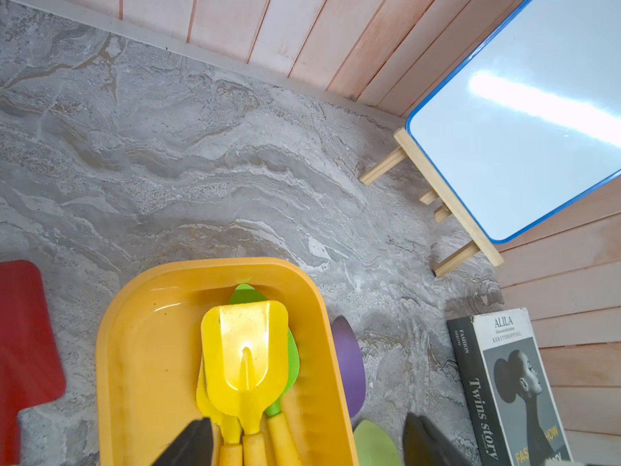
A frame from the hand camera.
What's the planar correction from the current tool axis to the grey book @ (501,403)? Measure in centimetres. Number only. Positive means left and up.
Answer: [-26.4, -24.7]
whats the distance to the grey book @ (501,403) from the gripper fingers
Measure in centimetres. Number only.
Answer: 41.7
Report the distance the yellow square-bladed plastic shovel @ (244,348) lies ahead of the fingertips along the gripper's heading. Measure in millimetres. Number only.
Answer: 121
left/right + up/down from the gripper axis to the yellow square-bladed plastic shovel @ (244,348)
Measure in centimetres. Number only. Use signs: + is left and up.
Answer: [5.2, -7.8]
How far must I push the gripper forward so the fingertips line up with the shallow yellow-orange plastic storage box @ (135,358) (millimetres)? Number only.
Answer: 106
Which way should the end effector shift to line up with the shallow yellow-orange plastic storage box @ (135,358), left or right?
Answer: left
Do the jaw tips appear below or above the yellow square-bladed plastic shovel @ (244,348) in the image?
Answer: below
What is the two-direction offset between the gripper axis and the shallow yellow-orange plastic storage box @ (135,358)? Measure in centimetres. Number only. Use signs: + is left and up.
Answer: [13.2, -7.3]
